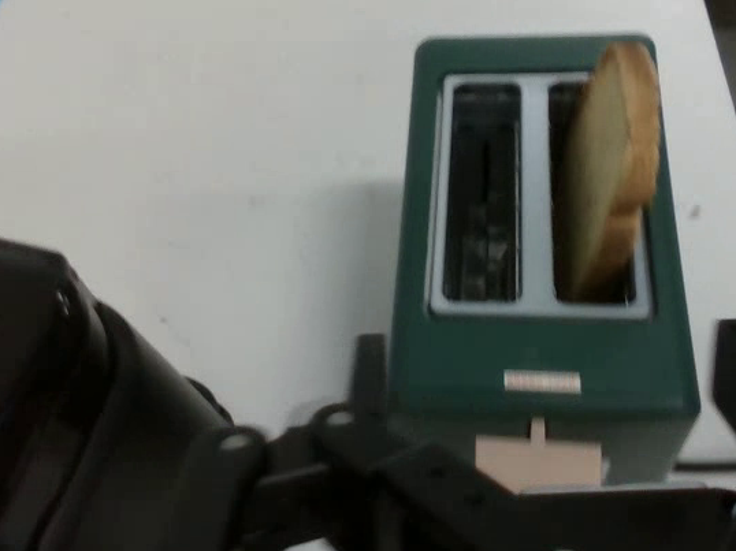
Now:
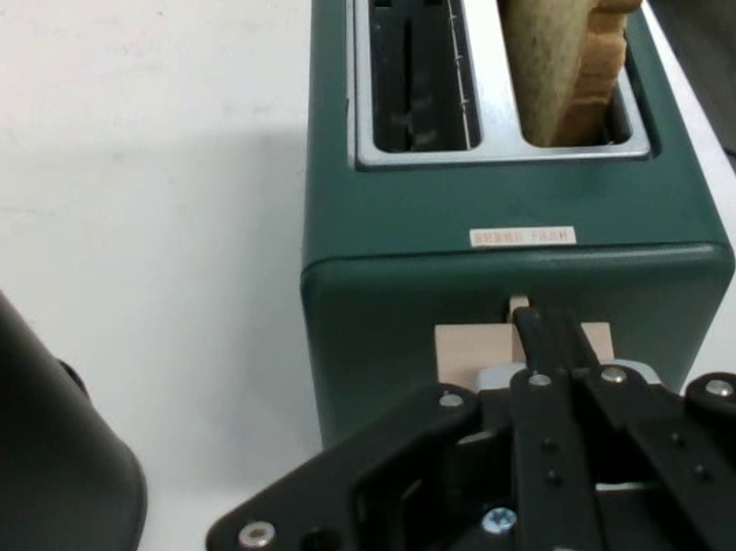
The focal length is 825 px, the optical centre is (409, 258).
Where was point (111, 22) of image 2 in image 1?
[248, 70]
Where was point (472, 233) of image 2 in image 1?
[506, 373]
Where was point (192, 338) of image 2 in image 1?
[306, 367]
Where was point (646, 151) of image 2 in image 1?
[646, 314]
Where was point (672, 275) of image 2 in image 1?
[650, 418]
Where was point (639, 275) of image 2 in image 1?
[625, 416]
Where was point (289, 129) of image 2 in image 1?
[389, 182]
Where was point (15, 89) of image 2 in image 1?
[172, 133]
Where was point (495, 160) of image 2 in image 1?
[529, 316]
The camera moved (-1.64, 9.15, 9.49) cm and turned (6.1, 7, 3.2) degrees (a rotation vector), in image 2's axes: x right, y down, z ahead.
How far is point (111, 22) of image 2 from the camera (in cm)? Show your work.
Match in image 1: (248, 70)
Lens distortion: small
Without the rotation = (248, 70) rotated by (-6.1, -7, -3.2) degrees = (136, 168)
Shift in y = 168 - 22 = 146 px
Pixels from centre = 168 - 258 = -90 px
Depth = (focal length · move down - pixels from centre · move ahead) / shift = (825 · 9.15 - (-90) · 9.49) / 146 = (7548.75 - (-854.1)) / 146 = 8402.85 / 146 = 57.6 cm
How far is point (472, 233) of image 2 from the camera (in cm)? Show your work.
Match in image 1: (506, 373)
Lens distortion: small
Without the rotation = (506, 373) rotated by (-6.1, -7, -3.2) degrees = (414, 460)
Shift in y = 460 - 233 = 227 px
Pixels from centre = 460 - 258 = 202 px
Depth = (focal length · move down - pixels from centre · move ahead) / shift = (825 · 9.15 - 202 · 9.49) / 227 = (7548.75 - 1916.98) / 227 = 5631.77 / 227 = 24.8 cm
